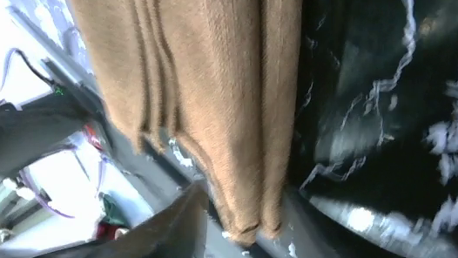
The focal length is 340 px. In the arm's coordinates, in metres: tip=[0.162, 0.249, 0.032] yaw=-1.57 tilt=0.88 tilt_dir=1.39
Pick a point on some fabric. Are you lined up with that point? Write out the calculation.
Fabric: pixel (188, 16)
Where the gripper would land if lowered vertically: (241, 190)
Offset right in the picture ≈ -0.042 m
Offset up in the picture ≈ 0.061 m
Picture right, in the arm's axes = (cos(yaw), sin(yaw)) = (cos(-1.57), sin(-1.57)) = (0.001, -1.000)
Picture up, in the arm's axes = (-sin(yaw), cos(yaw)) = (1.000, 0.001)
Move = offset right × picture right + offset up × picture up = -0.042 × (0.001, -1.000) + 0.061 × (1.000, 0.001) = (0.061, 0.042) m
Target = tip + move = (0.162, 0.249) + (0.061, 0.042) = (0.223, 0.291) m
Length of the move = √(0.061² + 0.042²) = 0.074 m
Lined up (within 0.02 m)? 0.074 ≥ 0.02, so no
